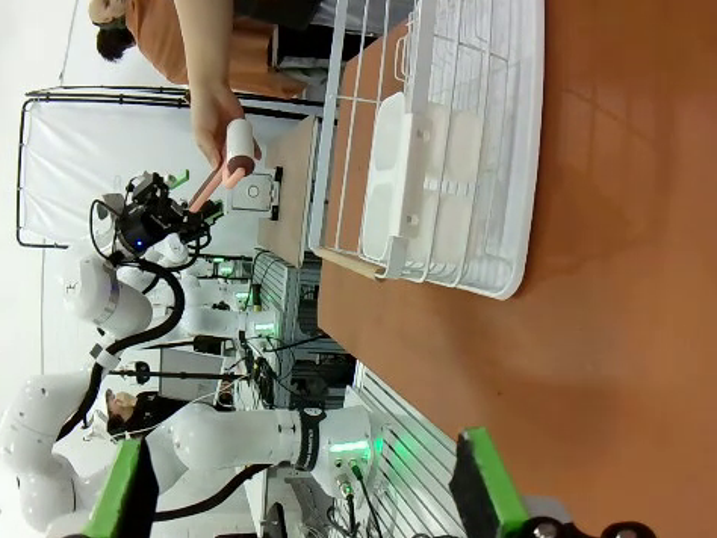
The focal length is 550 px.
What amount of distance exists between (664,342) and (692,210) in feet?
0.325

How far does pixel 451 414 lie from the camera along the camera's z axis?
26.43 inches

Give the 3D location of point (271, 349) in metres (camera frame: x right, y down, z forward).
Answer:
(-0.319, 0.296, 1.980)

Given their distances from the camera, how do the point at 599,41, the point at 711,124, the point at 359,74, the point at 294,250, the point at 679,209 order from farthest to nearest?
1. the point at 294,250
2. the point at 359,74
3. the point at 599,41
4. the point at 679,209
5. the point at 711,124

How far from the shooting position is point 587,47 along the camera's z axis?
476 millimetres

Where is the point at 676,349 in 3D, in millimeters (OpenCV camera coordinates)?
(235, 54, 353)

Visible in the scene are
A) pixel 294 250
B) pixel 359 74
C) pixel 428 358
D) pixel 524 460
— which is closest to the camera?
pixel 524 460

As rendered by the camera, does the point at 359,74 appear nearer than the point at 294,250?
Yes

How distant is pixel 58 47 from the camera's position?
274.1 cm

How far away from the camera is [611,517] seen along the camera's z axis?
0.379m

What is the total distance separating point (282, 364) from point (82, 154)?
1.934m

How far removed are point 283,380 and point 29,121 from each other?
225.1cm

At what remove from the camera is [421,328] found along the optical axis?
80.3cm

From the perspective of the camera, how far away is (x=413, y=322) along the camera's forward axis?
0.827 m

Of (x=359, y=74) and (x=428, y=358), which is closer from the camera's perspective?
(x=428, y=358)

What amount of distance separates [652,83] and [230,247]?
2.657 m

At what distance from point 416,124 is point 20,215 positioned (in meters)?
3.084

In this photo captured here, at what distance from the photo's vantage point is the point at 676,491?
1.064ft

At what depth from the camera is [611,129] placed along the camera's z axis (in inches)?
17.42

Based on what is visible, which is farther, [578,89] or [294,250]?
[294,250]

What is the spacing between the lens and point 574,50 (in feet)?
1.621

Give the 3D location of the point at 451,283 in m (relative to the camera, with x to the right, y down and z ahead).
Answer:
(0.091, 0.013, 0.529)

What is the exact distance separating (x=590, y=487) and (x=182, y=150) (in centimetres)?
302.4
